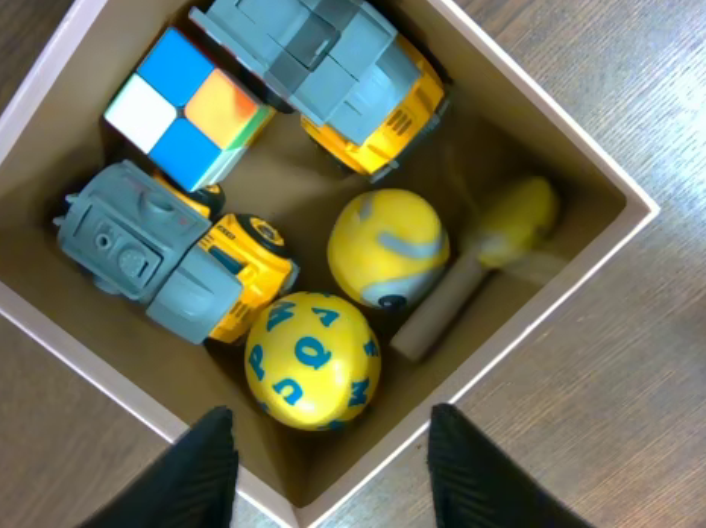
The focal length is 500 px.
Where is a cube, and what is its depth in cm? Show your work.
Position in the image: (185, 113)
Edges: (150, 158), (222, 71)
Apparent size = √((222 − 150)² + (158 − 71)²) = 113 px
True size ≈ 4.9 cm
Distance = focal length × true size / apparent size = 500 × 4.9 / 113 = 21.7 cm
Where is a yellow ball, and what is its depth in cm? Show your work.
Position in the image: (313, 351)
Edges: (313, 293), (313, 430)
Apparent size = 430 − 293 = 137 px
True size ≈ 6.0 cm
Distance = focal length × true size / apparent size = 500 × 6.0 / 137 = 21.9 cm
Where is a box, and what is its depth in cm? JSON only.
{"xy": [492, 150], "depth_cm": 25.3}
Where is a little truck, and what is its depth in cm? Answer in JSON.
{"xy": [205, 270], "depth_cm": 21.1}
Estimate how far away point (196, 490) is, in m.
0.070
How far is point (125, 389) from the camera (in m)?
0.196
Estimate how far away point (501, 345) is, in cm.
18.0
